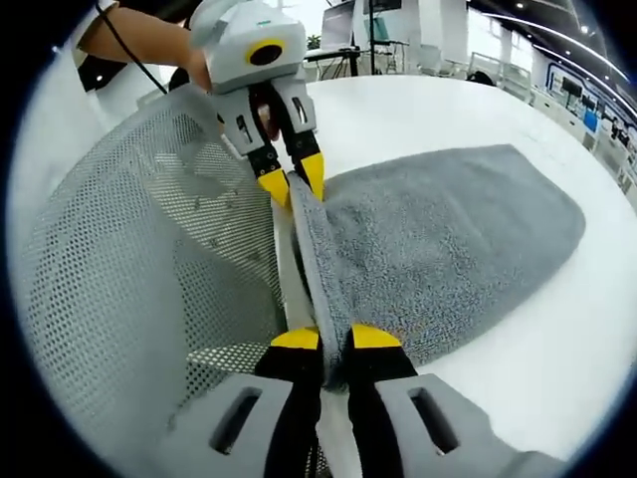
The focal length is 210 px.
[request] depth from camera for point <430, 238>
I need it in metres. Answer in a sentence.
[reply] Point <430, 238> lies at roughly 0.16 m from the camera.
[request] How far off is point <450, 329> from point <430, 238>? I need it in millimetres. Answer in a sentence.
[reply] The direct distance between point <430, 238> and point <450, 329> works out to 76 mm.
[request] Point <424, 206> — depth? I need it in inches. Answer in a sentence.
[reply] Seen from the camera, point <424, 206> lies at a depth of 7 in.
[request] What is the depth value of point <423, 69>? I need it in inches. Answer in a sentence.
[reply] The depth of point <423, 69> is 87 in.
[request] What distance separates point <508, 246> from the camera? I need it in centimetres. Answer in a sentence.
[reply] From the lens, point <508, 246> is about 14 cm away.
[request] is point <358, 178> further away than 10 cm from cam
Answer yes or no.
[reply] yes
